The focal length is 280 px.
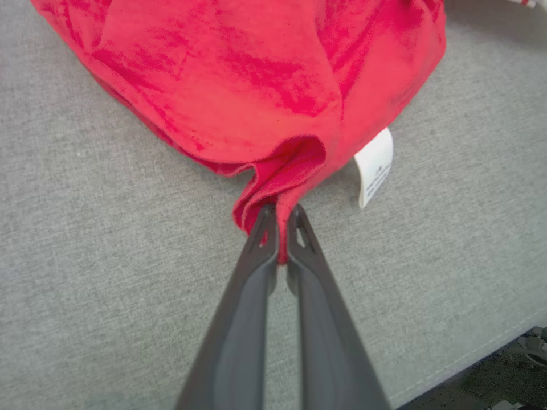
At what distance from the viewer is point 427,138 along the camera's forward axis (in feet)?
0.520

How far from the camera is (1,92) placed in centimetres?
13.5

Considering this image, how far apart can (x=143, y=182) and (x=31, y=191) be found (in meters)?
0.051

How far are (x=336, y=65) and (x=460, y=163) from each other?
0.091 metres

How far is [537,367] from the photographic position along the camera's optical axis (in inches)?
13.84

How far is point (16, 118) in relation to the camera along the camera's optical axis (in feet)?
0.434

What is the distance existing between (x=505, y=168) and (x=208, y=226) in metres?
0.178

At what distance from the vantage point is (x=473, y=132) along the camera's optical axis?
0.539ft

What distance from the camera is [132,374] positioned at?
0.395 feet

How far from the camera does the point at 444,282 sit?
0.491 ft

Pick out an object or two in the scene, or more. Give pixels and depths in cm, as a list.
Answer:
- red cloth (250, 74): 13.8 cm

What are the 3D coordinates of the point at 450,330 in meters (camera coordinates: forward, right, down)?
(0.150, 0.096, 0.068)

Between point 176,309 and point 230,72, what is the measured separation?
118 mm

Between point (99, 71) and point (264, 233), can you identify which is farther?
point (99, 71)

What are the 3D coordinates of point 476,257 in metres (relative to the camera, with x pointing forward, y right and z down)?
(0.154, 0.114, 0.030)

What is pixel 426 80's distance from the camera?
167 mm

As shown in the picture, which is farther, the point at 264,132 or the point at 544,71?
the point at 544,71

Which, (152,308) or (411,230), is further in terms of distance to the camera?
(411,230)
